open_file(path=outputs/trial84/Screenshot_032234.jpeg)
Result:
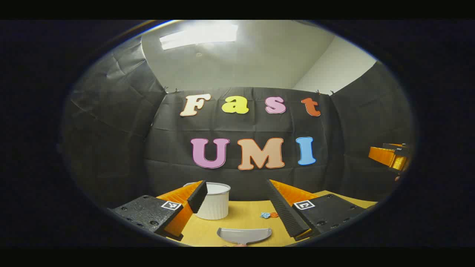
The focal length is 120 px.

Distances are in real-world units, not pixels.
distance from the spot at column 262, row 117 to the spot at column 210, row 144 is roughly 38.4 cm
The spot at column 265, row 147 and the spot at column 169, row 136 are 63.6 cm apart.
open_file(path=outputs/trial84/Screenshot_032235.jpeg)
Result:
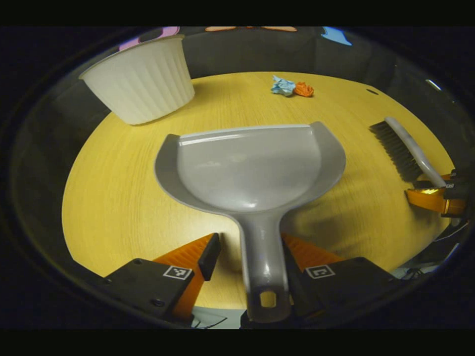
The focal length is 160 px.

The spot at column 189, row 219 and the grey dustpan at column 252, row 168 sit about 9.9 cm from each other.
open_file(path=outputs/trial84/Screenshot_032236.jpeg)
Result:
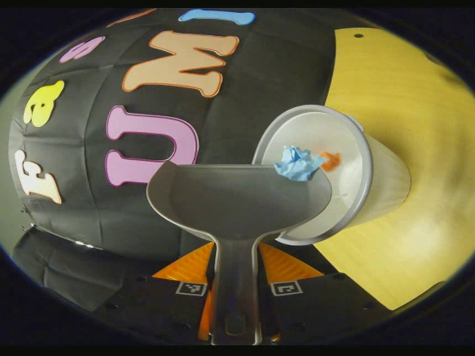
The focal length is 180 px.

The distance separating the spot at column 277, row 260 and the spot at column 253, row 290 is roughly 3.1 cm.
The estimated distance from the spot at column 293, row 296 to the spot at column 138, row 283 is 7.1 cm.
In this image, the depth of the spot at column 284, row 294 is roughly 5.9 cm.
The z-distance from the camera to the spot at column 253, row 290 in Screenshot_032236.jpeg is 7.4 cm.
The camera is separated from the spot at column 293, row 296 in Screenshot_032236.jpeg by 5.6 cm.
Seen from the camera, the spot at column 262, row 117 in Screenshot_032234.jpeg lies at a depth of 73.7 cm.
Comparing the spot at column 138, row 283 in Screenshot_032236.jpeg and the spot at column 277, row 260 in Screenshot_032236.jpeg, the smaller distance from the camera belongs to the spot at column 138, row 283 in Screenshot_032236.jpeg.
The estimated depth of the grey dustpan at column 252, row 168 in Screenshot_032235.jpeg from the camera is 18.2 cm.
